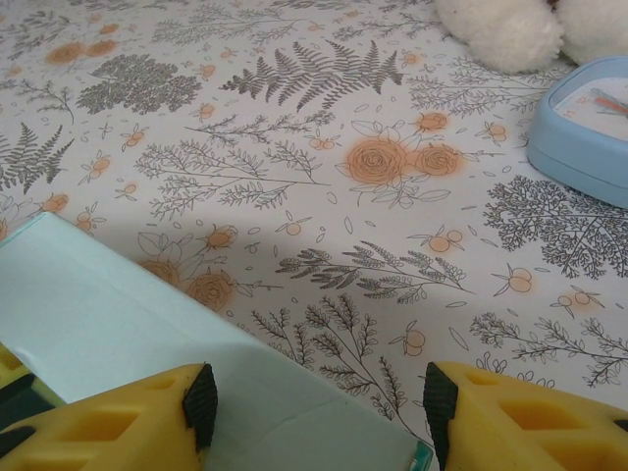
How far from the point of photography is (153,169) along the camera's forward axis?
0.291 metres

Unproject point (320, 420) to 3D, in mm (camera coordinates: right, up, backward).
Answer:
(1, -47, -96)

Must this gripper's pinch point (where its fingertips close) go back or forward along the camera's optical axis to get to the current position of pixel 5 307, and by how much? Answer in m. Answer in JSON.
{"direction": "forward", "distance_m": 0.026}

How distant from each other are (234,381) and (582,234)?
0.706 feet

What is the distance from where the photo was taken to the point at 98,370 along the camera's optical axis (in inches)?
4.14

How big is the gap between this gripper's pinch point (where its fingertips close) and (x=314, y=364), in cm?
10.9

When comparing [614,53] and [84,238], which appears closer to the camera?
[84,238]

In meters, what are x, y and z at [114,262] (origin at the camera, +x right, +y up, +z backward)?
(-0.067, -0.009, -0.126)

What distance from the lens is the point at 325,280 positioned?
0.223 metres

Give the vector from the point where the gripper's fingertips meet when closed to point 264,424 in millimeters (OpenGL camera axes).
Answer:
(-14, -12, -3)

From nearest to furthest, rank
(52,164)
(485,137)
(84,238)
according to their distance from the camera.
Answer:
1. (84,238)
2. (485,137)
3. (52,164)

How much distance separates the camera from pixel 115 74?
1.219 feet

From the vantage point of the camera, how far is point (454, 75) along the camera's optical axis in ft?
1.017

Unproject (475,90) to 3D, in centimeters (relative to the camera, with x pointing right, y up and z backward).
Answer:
(12.4, 11.3, -29.7)

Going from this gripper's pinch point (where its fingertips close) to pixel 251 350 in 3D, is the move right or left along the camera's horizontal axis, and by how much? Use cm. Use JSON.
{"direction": "left", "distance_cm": 1.9}

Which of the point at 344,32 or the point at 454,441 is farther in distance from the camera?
the point at 344,32

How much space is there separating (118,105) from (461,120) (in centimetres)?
29.4

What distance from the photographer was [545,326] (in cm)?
19.4

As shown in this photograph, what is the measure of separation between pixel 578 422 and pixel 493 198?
0.649ft

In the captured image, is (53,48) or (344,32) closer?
(344,32)

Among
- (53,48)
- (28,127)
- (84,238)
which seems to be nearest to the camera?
(84,238)

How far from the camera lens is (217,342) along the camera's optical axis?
0.109m

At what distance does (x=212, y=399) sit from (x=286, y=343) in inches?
4.55

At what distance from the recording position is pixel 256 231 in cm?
24.8

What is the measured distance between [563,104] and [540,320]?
136 mm

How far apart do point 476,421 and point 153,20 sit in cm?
49.6

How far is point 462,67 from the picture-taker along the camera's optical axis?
314 mm
